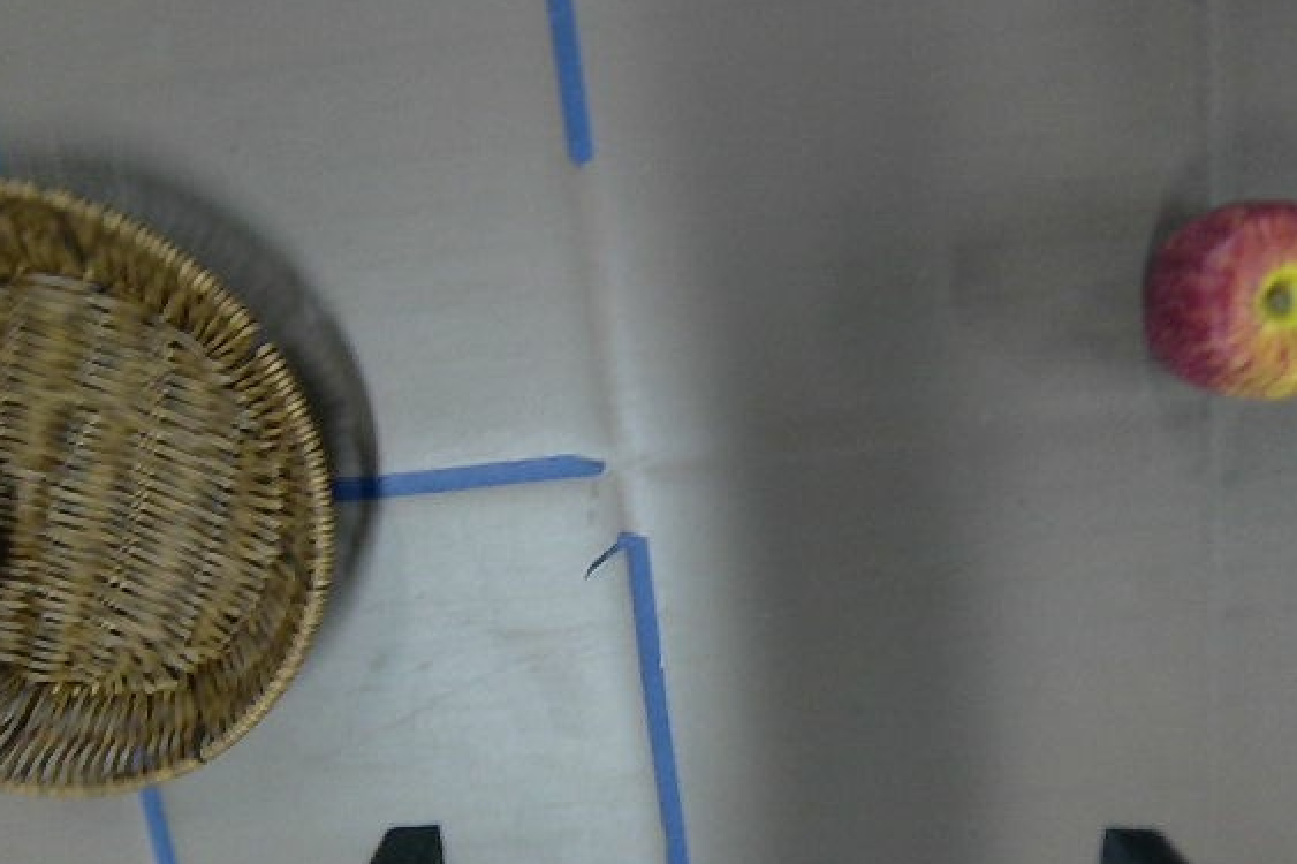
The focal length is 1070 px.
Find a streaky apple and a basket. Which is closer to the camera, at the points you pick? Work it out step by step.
Streaky apple: pixel (1261, 286), depth ≈ 35.7 cm
Basket: pixel (118, 420), depth ≈ 43.7 cm
Depths: 35.7 < 43.7
Closer: streaky apple
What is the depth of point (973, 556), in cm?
44.4
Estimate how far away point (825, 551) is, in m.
0.446
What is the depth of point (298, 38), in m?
0.409
